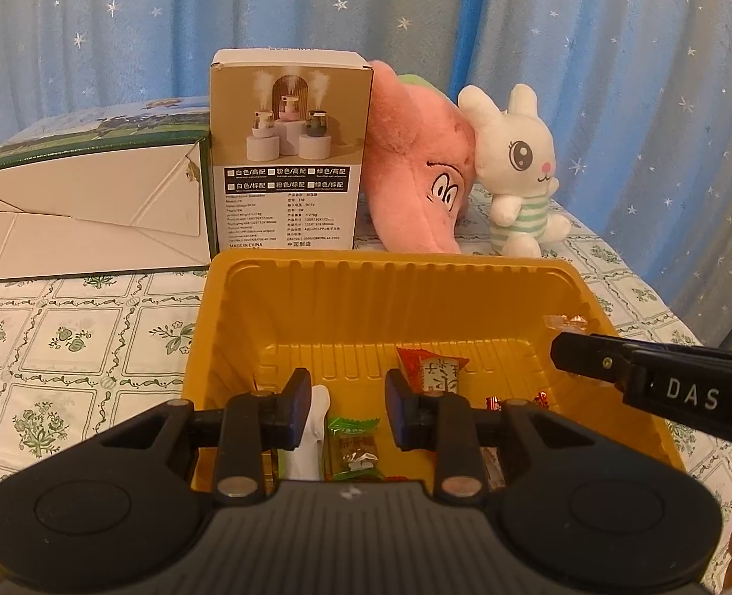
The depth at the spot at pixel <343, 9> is forty-five centimetres.
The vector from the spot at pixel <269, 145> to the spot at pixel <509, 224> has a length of twenty-four centimetres.
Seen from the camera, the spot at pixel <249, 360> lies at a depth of twenty-four centimetres.
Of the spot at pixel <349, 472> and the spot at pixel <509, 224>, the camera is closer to the spot at pixel <349, 472>.
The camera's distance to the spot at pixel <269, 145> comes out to thirty centimetres.
